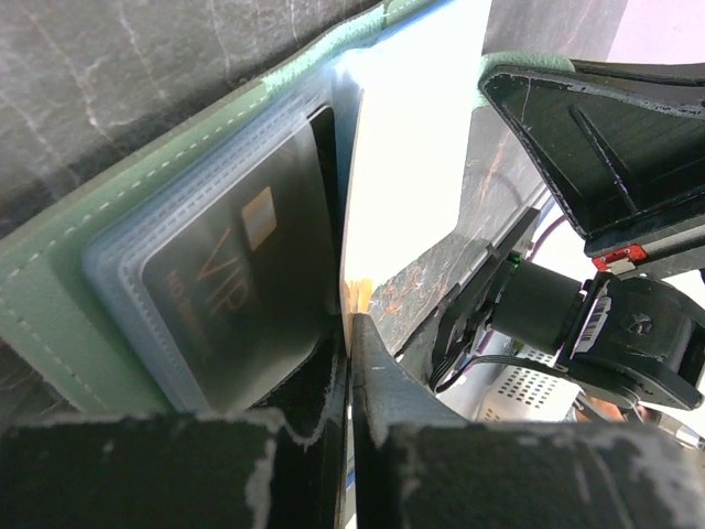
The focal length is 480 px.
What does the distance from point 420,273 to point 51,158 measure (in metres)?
0.18

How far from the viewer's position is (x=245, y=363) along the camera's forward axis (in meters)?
0.12

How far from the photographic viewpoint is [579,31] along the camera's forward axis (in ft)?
1.07

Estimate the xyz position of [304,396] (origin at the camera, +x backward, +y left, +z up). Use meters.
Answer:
(-0.085, 0.009, -0.023)

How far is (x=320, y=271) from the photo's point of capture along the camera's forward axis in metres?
0.14

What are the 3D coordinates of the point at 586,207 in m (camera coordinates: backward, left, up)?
(-0.202, -0.100, 0.024)

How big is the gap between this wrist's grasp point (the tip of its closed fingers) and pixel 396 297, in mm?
72

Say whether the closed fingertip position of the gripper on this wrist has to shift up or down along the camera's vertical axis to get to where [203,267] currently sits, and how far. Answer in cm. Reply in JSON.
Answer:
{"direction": "up", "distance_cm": 1.9}

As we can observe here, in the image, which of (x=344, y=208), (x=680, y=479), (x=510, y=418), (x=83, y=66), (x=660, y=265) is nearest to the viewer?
(x=680, y=479)

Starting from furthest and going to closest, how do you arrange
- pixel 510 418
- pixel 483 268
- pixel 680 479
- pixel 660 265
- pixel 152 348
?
pixel 510 418, pixel 483 268, pixel 660 265, pixel 152 348, pixel 680 479

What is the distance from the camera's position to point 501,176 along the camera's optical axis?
0.975ft

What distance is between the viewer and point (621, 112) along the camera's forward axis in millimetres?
173

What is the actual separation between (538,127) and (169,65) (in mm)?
158

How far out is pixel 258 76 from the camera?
9.4 cm

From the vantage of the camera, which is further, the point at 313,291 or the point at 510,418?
the point at 510,418

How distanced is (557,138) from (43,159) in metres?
0.18

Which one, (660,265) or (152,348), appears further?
(660,265)

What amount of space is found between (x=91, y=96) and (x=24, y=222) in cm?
2.0

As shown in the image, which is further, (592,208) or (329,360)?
(592,208)

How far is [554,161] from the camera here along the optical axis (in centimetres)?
19.8

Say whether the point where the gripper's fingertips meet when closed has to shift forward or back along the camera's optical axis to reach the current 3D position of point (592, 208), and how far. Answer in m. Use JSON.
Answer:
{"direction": "forward", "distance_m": 0.053}

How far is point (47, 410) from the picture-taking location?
0.273 ft

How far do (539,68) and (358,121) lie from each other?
10.3 centimetres

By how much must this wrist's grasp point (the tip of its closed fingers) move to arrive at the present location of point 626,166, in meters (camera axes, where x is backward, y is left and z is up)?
(-0.034, -0.107, 0.057)

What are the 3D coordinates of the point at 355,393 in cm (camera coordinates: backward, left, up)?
(-8.7, -0.1, -2.4)

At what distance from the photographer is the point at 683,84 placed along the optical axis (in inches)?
6.60

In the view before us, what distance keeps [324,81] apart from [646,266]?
0.503 ft
